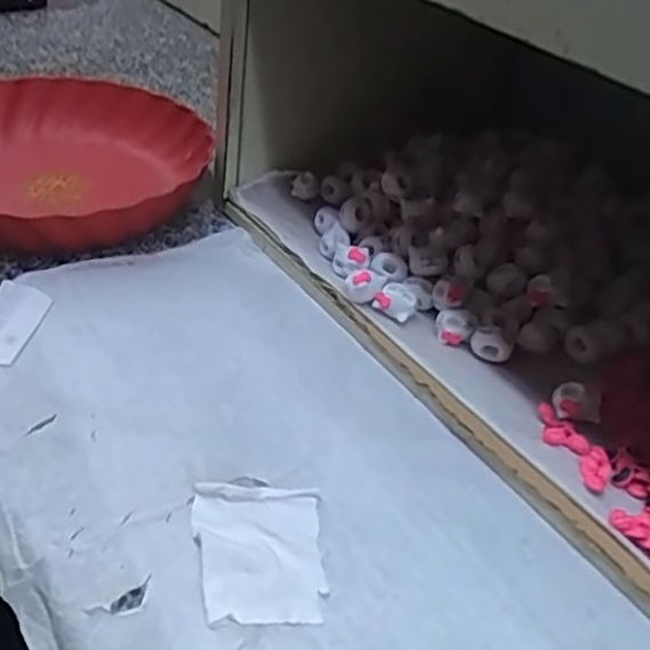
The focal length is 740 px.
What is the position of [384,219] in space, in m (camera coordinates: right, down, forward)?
(0.045, -0.080, 0.570)

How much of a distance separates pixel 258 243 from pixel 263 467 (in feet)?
0.75

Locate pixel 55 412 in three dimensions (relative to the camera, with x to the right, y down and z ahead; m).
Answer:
(-0.149, 0.049, 0.404)

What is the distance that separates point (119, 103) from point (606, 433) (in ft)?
1.63

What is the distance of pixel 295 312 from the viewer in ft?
1.70

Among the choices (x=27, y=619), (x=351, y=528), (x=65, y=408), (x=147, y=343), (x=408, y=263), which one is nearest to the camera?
(x=27, y=619)

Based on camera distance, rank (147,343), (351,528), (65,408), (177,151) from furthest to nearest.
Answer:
(177,151) → (147,343) → (65,408) → (351,528)

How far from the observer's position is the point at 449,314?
48.4 cm

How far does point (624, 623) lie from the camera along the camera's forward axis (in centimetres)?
34.6

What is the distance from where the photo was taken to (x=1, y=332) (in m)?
0.45

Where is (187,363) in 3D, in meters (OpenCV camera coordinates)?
(-0.084, 0.024, 0.454)

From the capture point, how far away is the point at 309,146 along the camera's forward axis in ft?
2.61

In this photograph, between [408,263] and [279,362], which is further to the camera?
[408,263]

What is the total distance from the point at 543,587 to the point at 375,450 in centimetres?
11.1

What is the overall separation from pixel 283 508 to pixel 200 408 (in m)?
0.09

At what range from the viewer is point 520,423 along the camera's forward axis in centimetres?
43.2

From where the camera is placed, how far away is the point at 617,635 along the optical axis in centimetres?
34.1

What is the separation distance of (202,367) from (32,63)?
1.846 ft

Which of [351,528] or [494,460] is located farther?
[494,460]

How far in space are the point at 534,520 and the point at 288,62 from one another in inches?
15.96

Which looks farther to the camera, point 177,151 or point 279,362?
point 177,151

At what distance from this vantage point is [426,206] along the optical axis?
547 mm

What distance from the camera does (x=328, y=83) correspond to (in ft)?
2.01
